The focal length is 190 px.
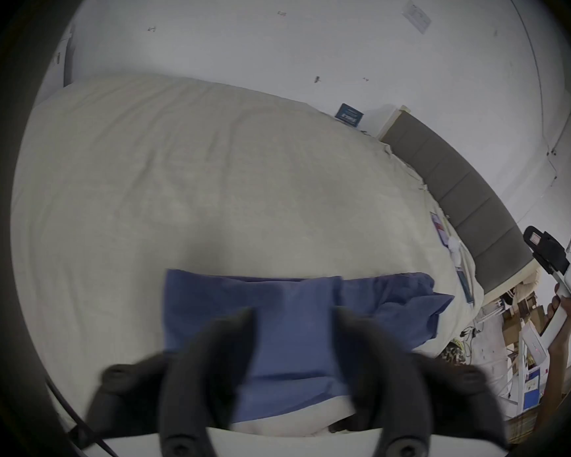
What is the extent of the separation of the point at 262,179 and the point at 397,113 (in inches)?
47.21

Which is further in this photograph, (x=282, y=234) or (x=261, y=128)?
(x=261, y=128)

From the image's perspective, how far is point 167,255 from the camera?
19.4 cm

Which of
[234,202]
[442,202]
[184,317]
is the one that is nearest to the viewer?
[184,317]

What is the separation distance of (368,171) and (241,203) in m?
0.494

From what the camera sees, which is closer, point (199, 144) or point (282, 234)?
point (282, 234)

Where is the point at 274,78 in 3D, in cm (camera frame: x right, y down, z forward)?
(-6.9, -80.7, 79.7)

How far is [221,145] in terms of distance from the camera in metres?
0.350

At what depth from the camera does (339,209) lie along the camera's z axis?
382mm

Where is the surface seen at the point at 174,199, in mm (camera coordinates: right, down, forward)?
(-160, -41, 239)

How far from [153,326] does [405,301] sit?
13.74 inches

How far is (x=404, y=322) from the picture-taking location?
21.5cm

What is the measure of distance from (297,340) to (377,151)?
37.68 inches

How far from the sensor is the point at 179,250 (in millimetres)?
204

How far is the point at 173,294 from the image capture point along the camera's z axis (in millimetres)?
161

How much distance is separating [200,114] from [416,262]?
685 millimetres

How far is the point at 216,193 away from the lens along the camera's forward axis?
277 millimetres

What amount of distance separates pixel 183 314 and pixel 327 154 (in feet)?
1.766

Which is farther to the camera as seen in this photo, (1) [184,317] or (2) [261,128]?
(2) [261,128]

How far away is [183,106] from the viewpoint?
404mm

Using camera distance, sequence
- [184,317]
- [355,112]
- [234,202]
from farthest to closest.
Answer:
[355,112] > [234,202] > [184,317]

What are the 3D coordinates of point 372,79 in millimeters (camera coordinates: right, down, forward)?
(520, -912, 818)

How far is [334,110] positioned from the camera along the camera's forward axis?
992 mm
